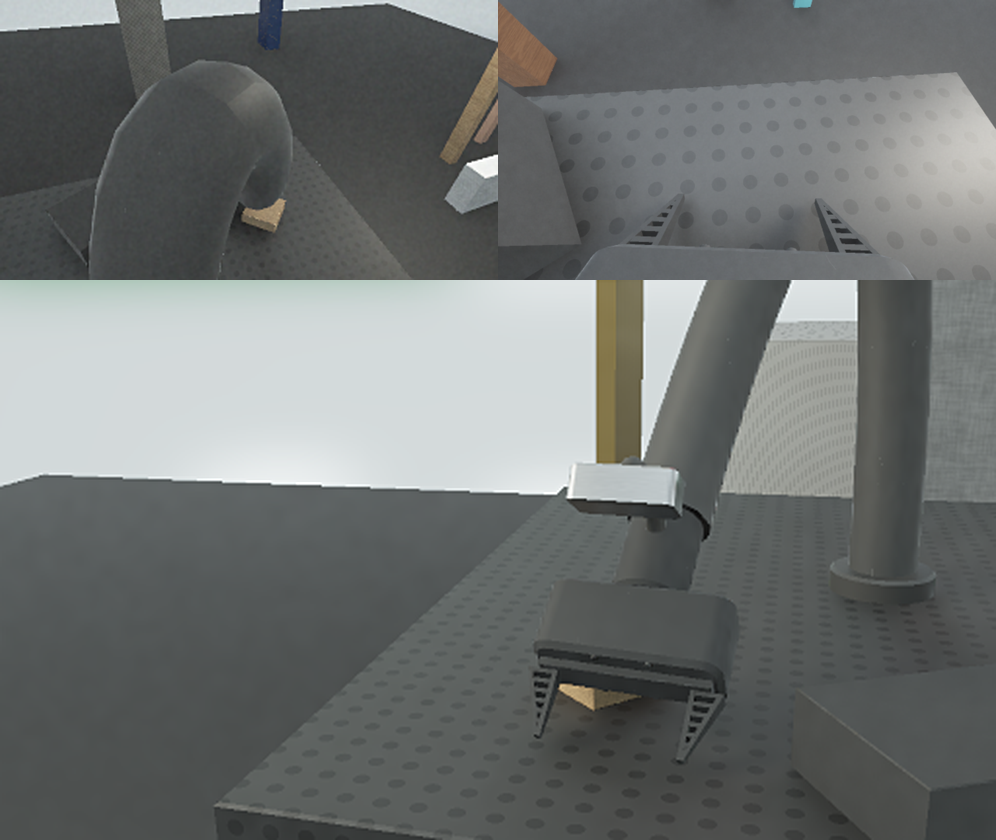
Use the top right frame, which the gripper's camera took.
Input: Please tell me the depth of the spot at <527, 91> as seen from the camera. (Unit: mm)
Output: 1262 millimeters
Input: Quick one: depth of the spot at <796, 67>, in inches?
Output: 53.6 inches
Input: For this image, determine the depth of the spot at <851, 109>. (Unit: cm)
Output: 17.5 centimeters
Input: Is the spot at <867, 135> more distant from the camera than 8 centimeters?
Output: yes
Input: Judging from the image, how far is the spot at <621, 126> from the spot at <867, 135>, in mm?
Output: 195 millimeters
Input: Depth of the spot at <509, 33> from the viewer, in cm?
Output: 109.2 centimeters
